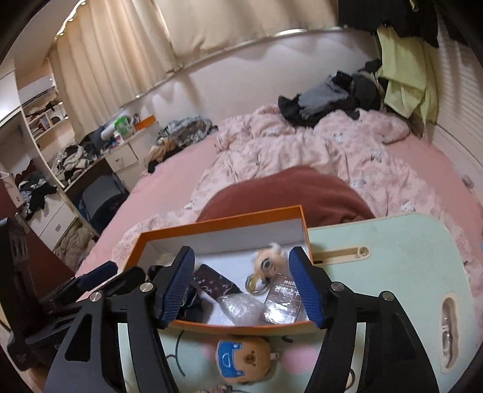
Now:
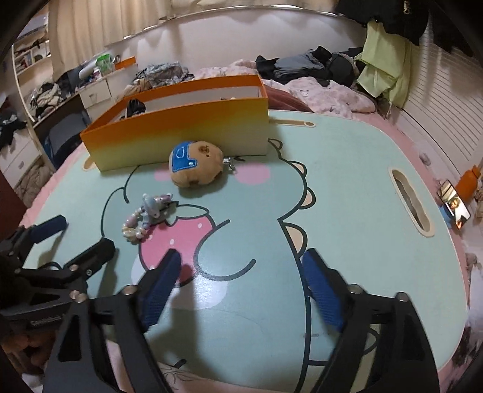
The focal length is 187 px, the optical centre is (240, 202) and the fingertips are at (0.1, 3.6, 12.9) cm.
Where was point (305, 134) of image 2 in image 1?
[360, 275]
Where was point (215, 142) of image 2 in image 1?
[260, 335]
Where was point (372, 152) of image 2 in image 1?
[427, 275]
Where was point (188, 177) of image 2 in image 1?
[238, 381]
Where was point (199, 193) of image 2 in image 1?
[250, 383]
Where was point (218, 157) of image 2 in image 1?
[265, 359]
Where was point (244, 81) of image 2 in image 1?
[284, 214]
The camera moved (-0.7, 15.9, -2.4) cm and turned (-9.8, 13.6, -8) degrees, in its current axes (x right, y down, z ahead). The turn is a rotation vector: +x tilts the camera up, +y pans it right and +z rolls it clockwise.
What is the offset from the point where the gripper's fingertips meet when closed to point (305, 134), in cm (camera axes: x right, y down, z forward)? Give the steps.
In image 1: (360, 275)
Lens distortion: too large to triangulate
Depth by eye ≈ 22.8 cm
Right of the camera ≈ 8.7 cm
Down from the camera ≈ -9.1 cm
From the fingertips = (right, down, depth) - fingertips = (8.7, -9.1, 22.8) - (0.1, 3.6, 12.9) = (8.6, -12.7, 9.9) cm
If I closed now, would that point be between the fingertips? no
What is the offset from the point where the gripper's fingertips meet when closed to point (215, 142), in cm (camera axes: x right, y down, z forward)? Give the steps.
In image 1: (260, 335)
Lens distortion: too large to triangulate
Depth by eye ≈ 18.2 cm
Right of the camera ≈ -2.5 cm
Down from the camera ≈ -6.2 cm
From the fingertips = (right, down, depth) - fingertips = (-2.5, -6.2, 18.2) - (0.1, 3.6, 12.9) = (-2.6, -9.8, 5.3) cm
If I closed now, would that point be between the fingertips? no
